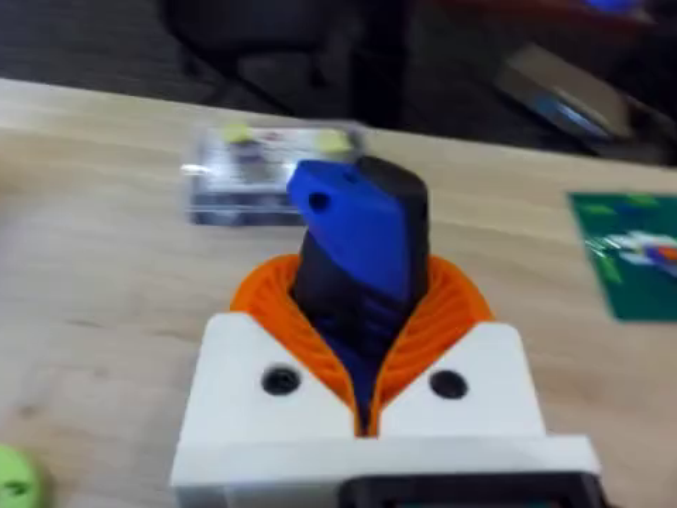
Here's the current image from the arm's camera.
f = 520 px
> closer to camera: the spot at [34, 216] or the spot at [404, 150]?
spot at [34, 216]
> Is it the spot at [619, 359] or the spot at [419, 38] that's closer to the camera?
spot at [619, 359]
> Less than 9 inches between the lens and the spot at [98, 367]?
no
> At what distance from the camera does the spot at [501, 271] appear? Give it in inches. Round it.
22
